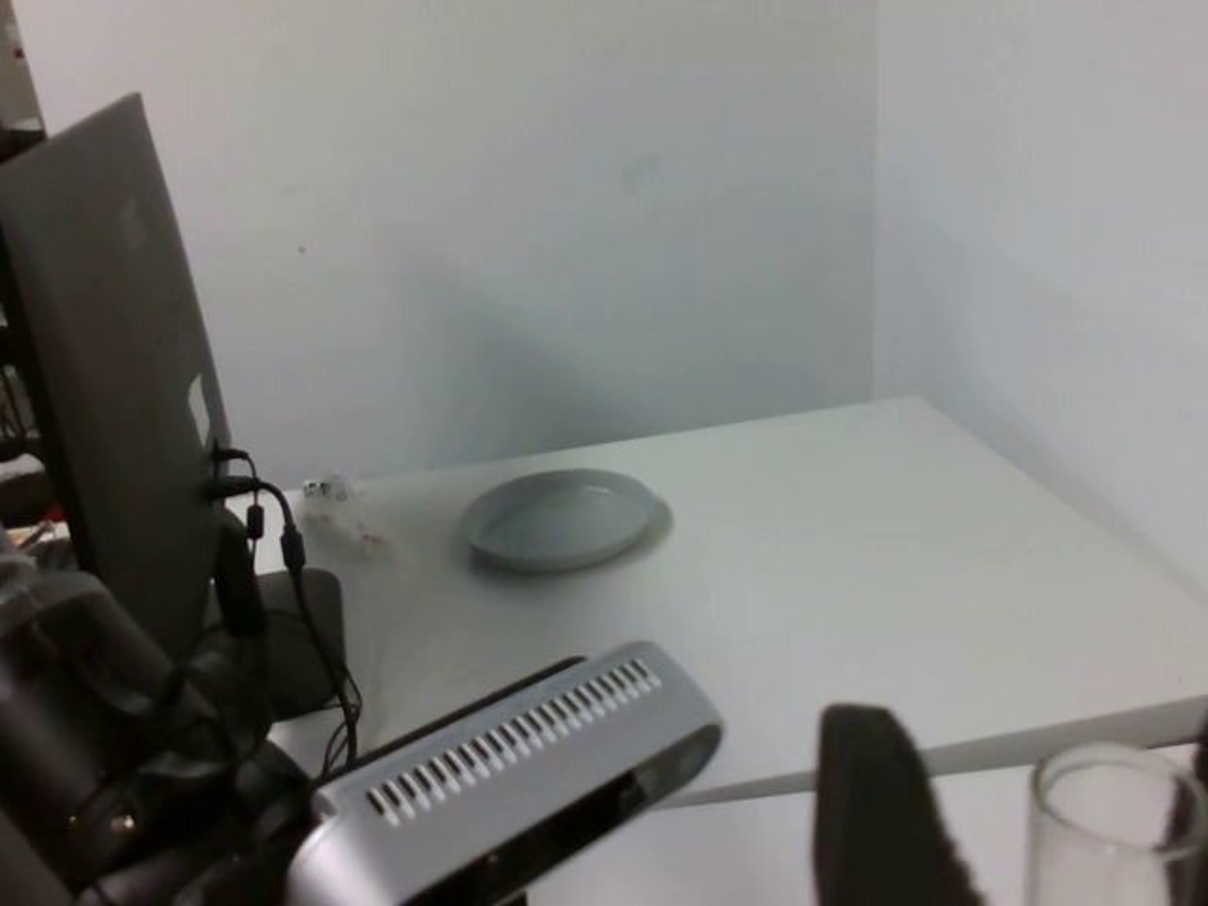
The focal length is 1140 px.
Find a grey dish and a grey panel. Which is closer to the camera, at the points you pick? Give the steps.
Grey dish: pixel (563, 520), depth ≈ 95.5 cm
Grey panel: pixel (114, 378), depth ≈ 58.3 cm
Compare the depths: 58.3 < 95.5
Answer: grey panel
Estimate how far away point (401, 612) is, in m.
0.849
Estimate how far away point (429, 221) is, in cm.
112.5
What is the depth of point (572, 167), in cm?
111.1
